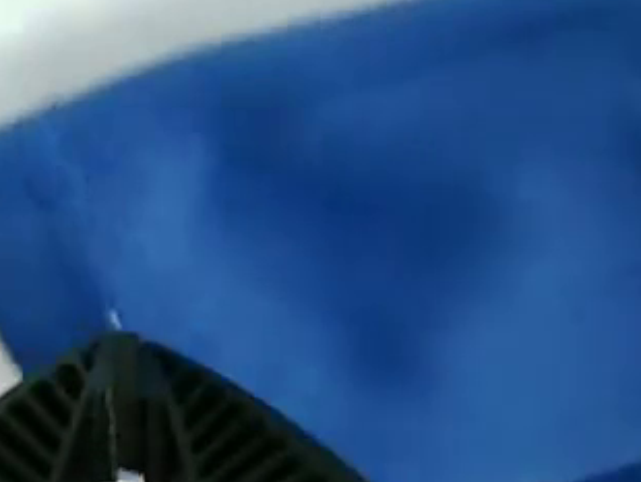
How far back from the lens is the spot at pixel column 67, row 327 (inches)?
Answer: 6.0
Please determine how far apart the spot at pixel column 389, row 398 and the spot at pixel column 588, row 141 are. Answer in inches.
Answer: 2.1
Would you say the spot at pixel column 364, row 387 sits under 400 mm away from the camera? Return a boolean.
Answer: True
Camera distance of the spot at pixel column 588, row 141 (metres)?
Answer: 0.158
